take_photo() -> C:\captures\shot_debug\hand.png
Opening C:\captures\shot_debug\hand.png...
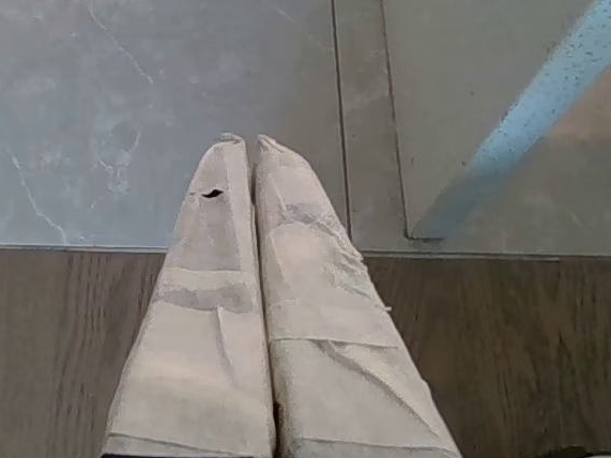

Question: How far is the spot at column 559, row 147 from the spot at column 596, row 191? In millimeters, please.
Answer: 62 millimeters.

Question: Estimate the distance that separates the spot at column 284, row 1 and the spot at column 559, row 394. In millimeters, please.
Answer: 536 millimeters.

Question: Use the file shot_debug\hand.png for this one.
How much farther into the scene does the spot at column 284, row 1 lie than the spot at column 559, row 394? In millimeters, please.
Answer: 125 millimeters.

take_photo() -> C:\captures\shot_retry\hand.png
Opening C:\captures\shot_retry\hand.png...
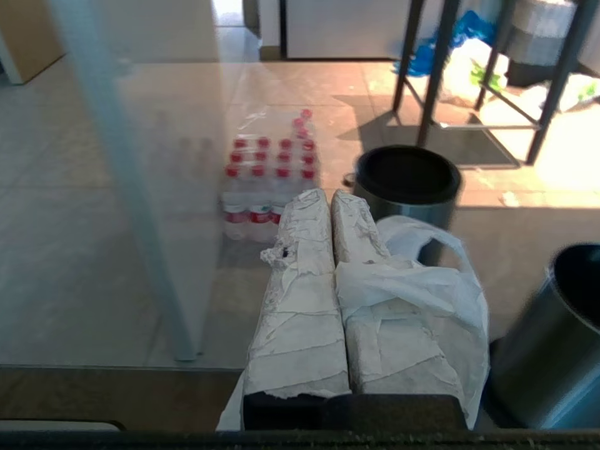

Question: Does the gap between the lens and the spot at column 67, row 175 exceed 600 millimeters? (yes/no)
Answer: Yes.

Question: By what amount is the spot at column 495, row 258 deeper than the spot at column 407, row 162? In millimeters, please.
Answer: 188 millimeters.

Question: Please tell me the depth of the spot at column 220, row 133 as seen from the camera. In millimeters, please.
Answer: 1033 millimeters.

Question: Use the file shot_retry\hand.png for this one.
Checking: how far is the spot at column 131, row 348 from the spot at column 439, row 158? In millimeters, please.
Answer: 745 millimeters.

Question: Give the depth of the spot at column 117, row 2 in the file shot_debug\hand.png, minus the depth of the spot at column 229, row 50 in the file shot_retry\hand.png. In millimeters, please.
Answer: -1435 millimeters.

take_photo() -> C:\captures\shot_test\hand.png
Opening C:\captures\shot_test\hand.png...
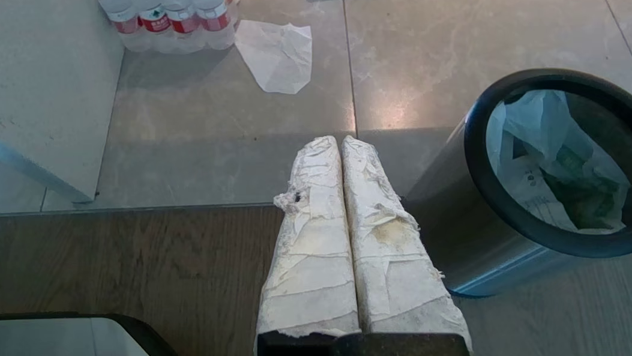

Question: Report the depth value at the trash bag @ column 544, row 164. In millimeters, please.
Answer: 533 millimeters.

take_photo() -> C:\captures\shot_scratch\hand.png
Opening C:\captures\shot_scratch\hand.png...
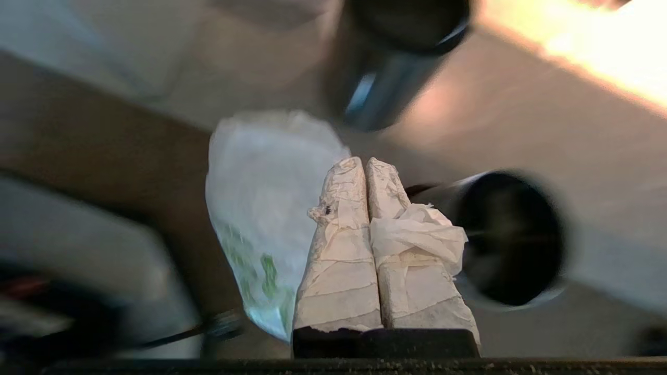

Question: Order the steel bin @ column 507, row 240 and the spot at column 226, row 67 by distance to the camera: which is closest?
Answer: The steel bin @ column 507, row 240.

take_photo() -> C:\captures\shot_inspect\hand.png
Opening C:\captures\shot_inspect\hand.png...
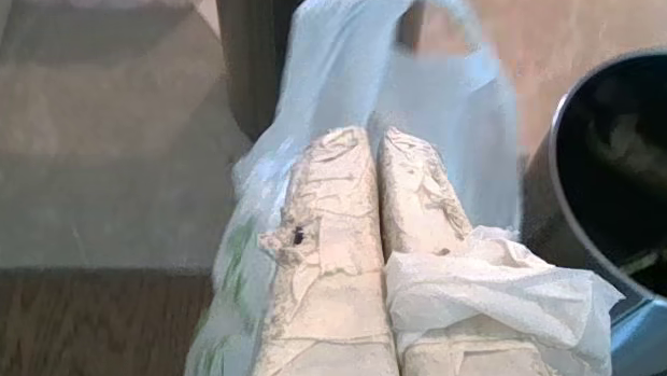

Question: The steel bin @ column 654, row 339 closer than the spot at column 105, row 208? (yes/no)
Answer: Yes.

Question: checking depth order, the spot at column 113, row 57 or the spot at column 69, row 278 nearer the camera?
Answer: The spot at column 69, row 278.

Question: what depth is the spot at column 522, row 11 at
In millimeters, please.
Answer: 931 millimeters.

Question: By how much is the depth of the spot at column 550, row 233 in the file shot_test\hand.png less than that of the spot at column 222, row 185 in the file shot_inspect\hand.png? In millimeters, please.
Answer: 425 millimeters.

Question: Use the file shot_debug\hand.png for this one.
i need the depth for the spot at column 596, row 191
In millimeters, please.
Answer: 827 millimeters.

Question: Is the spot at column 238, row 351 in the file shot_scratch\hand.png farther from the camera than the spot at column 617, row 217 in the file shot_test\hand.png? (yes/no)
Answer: Yes.

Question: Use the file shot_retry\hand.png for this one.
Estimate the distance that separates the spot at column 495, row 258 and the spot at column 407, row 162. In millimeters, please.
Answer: 397 millimeters.

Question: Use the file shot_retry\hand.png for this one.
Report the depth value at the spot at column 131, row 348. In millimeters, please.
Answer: 836 millimeters.

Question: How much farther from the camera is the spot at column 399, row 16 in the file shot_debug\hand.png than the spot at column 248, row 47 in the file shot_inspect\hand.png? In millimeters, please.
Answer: 130 millimeters.

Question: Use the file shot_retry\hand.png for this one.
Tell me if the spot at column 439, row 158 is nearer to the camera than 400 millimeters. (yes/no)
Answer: No.

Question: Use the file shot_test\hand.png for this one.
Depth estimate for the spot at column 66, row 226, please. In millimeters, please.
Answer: 716 millimeters.

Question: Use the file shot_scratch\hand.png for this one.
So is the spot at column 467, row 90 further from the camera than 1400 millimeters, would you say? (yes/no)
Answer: No.

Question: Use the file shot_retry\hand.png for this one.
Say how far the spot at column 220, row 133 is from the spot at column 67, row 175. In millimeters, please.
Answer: 639 millimeters.

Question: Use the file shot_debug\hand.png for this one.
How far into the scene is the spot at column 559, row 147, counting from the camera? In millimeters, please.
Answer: 841 millimeters.

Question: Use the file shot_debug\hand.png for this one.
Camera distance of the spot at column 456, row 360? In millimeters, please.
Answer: 736 millimeters.

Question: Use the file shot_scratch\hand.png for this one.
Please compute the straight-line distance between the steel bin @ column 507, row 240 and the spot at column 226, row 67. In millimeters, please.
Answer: 684 millimeters.

